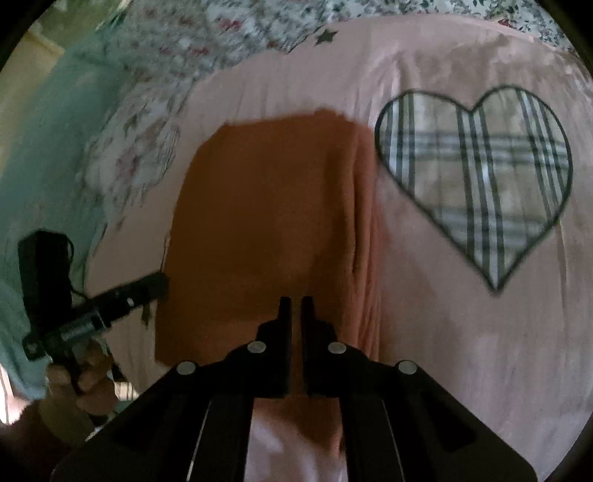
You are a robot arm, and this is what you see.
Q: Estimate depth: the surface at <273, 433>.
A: 11.9 centimetres.
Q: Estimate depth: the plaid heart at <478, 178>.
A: 12.9 centimetres.
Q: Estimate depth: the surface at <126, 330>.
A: 31.4 centimetres.
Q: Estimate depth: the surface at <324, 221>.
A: 15.3 centimetres.
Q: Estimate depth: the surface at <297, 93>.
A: 24.4 centimetres.
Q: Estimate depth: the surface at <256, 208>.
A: 18.4 centimetres.
